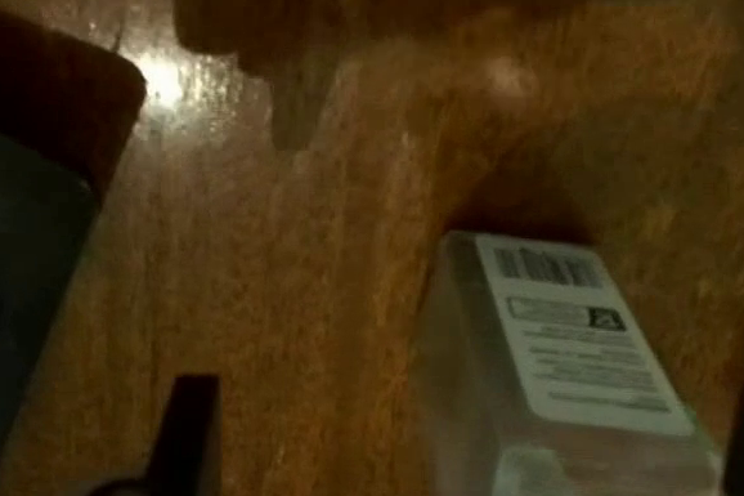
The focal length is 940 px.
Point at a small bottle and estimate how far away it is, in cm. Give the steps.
Position in the image: (568, 357)
Endpoints: (429, 457), (694, 416)
Span in pixels = √((694 − 429)² + (457 − 416)²) = 268 px
Actual span ≈ 5.0 cm
Depth = focal length × actual span ÷ span in pixels = 940 × 5.0 ÷ 268 = 17.5 cm
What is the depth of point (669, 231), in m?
0.23
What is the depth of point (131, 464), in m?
0.27
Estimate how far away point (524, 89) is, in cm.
20.9
